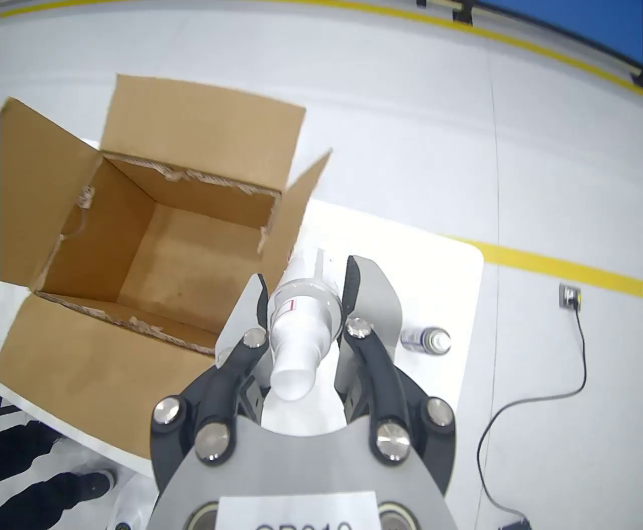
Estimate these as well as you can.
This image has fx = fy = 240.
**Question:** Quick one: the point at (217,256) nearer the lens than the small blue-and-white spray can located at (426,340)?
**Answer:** no

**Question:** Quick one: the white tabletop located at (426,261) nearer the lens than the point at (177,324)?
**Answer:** no

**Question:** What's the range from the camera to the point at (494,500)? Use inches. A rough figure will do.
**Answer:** about 32 in

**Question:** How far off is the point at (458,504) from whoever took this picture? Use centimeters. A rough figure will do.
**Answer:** about 82 cm

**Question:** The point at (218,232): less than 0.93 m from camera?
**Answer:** yes

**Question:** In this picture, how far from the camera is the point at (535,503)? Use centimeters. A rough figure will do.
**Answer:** about 82 cm

